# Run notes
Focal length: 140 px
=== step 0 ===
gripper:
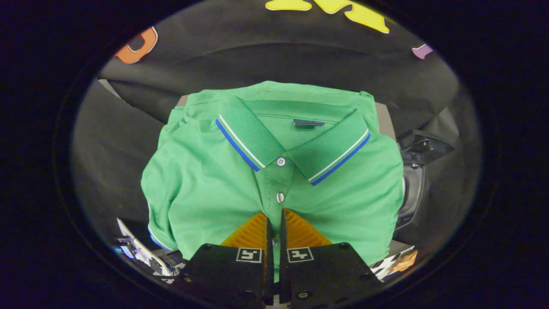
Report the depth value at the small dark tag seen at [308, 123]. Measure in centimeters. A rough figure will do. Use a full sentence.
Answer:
The small dark tag seen at [308, 123] lies at roughly 15cm from the camera.
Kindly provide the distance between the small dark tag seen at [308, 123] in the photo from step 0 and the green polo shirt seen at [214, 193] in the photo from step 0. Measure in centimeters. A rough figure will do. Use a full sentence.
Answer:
From the small dark tag seen at [308, 123] in the photo from step 0 to the green polo shirt seen at [214, 193] in the photo from step 0 it is 14cm.
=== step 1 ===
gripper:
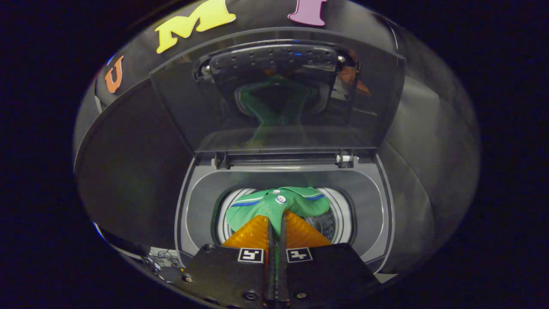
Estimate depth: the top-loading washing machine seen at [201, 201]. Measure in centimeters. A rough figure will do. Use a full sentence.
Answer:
The distance between the lens and the top-loading washing machine seen at [201, 201] is 22cm.
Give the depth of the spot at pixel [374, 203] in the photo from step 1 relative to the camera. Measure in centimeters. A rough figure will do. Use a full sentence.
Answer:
The picture puts the spot at pixel [374, 203] in the photo from step 1 at a depth of 17cm.
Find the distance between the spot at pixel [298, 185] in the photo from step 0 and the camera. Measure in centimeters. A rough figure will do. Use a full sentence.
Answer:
The estimated depth of the spot at pixel [298, 185] in the photo from step 0 from the camera is 14cm.
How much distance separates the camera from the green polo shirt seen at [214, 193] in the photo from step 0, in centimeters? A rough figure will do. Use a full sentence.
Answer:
The camera's distance to the green polo shirt seen at [214, 193] in the photo from step 0 comes out to 14cm.
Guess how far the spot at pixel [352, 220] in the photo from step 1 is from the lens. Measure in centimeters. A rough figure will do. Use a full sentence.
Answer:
The camera's distance to the spot at pixel [352, 220] in the photo from step 1 comes out to 20cm.
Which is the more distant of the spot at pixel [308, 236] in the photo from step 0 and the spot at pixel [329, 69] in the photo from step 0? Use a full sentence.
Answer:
Of the pair the spot at pixel [308, 236] in the photo from step 0 and the spot at pixel [329, 69] in the photo from step 0, the one farther out is the spot at pixel [329, 69] in the photo from step 0.
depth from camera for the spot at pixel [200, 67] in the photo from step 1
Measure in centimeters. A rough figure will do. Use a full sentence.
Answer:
The spot at pixel [200, 67] in the photo from step 1 is at a depth of 12cm.
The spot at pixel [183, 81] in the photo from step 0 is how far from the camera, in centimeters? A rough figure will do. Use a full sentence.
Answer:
Seen from the camera, the spot at pixel [183, 81] in the photo from step 0 lies at a depth of 42cm.
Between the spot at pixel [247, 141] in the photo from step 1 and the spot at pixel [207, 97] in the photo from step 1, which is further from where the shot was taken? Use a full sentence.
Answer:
From the camera's viewpoint, the farther of the spot at pixel [207, 97] in the photo from step 1 and the spot at pixel [247, 141] in the photo from step 1 is the spot at pixel [247, 141] in the photo from step 1.
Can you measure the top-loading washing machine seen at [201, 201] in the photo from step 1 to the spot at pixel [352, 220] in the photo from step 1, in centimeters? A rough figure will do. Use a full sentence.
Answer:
The top-loading washing machine seen at [201, 201] in the photo from step 1 and the spot at pixel [352, 220] in the photo from step 1 sit about 28cm from each other.
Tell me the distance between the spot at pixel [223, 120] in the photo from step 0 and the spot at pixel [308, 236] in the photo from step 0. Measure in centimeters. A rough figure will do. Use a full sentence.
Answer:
The spot at pixel [223, 120] in the photo from step 0 and the spot at pixel [308, 236] in the photo from step 0 sit about 17cm from each other.
